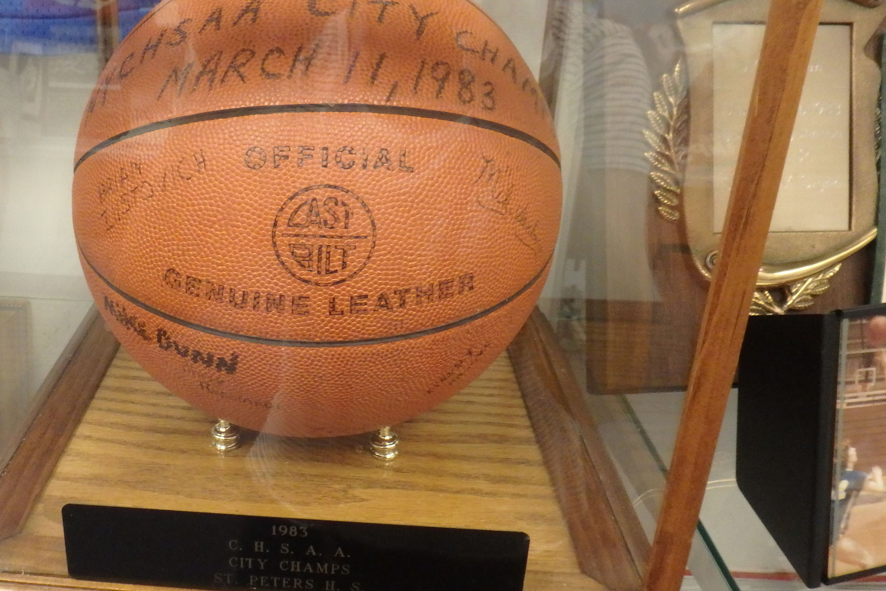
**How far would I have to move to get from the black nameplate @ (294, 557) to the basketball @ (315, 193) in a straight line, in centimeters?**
16.5 centimeters

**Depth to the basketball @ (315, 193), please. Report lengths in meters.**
0.458 meters

